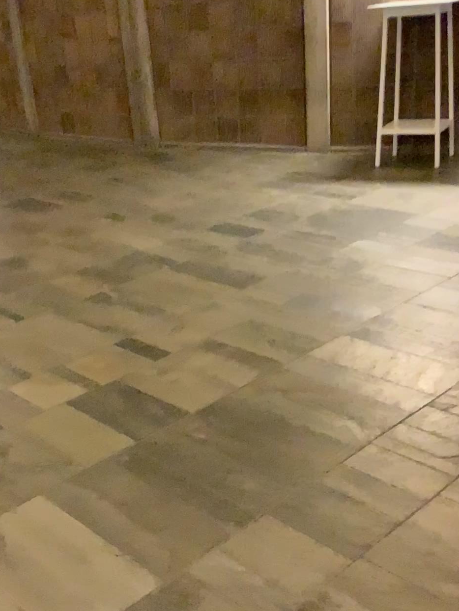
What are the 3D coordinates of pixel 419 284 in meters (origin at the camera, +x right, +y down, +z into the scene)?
(0.93, -0.10, 3.87)

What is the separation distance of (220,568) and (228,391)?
0.99 m

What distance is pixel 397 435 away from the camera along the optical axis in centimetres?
258

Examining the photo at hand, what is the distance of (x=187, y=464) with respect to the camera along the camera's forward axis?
8.18 feet

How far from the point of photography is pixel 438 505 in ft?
7.26

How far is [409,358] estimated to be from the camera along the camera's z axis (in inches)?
122

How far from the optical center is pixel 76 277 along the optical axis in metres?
4.34

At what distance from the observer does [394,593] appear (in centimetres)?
189

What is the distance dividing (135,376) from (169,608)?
4.35 feet

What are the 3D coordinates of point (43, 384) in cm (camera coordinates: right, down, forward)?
(-74, 32, 311)

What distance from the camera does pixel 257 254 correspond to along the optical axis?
14.8 feet

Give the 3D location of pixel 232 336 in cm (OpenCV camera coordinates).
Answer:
(1, 13, 343)

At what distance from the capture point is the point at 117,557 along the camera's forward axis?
82.1 inches

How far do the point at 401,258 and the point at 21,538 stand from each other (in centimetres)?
275

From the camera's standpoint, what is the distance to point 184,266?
14.4ft
